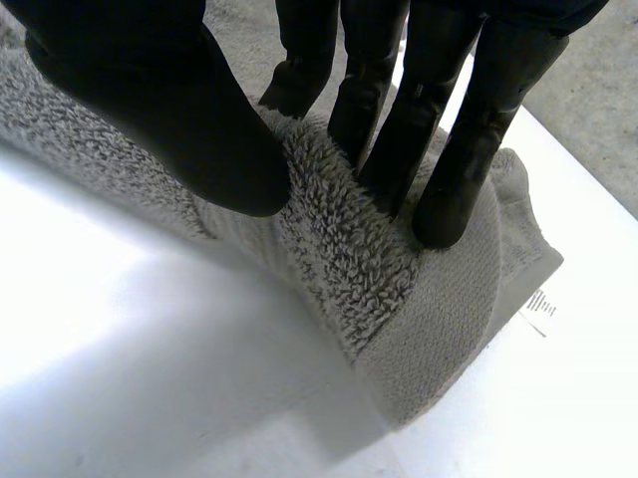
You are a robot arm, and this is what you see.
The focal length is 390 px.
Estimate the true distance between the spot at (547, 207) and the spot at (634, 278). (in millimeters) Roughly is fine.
roughly 104 mm
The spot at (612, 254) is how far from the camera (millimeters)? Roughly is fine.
roughly 404 mm
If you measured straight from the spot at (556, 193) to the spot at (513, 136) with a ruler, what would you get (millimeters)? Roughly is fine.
roughly 91 mm
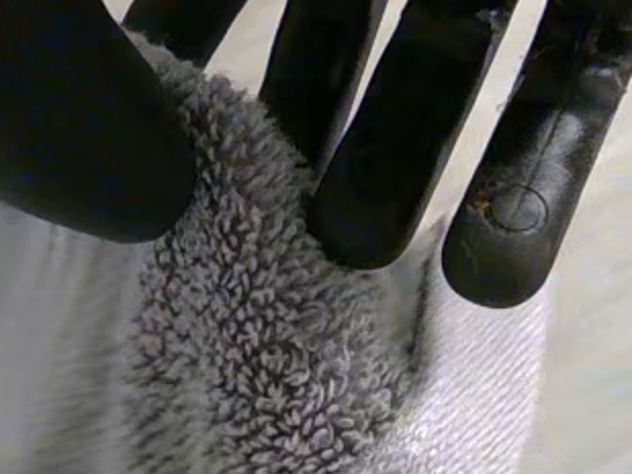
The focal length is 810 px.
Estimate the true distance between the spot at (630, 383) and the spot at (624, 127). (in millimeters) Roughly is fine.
roughly 187 mm
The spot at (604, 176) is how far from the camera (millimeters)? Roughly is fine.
roughly 612 mm
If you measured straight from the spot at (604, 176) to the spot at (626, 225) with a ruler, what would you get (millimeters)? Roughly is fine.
roughly 39 mm
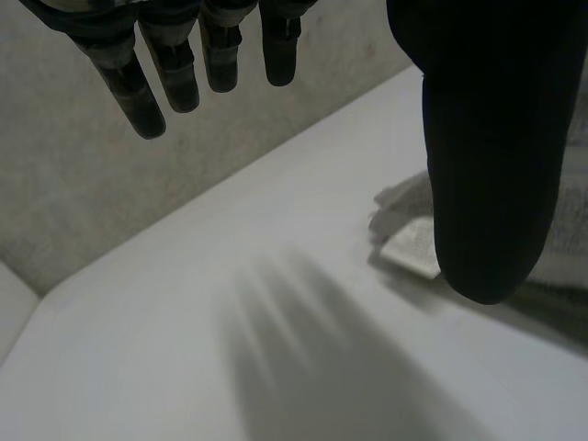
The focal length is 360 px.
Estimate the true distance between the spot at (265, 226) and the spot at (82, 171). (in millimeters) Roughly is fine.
roughly 394 mm
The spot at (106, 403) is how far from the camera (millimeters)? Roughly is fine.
roughly 280 mm
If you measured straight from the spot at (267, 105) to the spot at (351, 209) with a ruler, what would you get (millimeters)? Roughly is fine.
roughly 412 mm
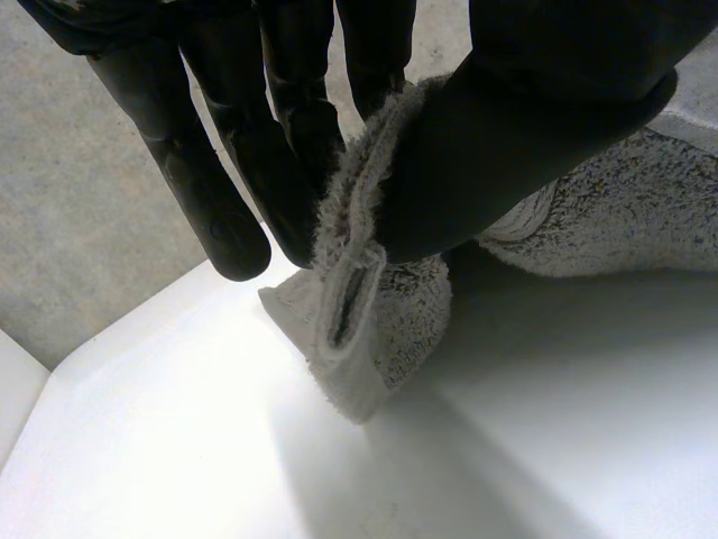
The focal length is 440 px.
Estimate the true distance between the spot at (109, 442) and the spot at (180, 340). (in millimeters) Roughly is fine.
roughly 125 mm
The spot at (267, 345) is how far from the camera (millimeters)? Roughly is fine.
roughly 362 mm
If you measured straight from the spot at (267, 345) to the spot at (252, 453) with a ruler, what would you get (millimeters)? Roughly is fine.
roughly 111 mm
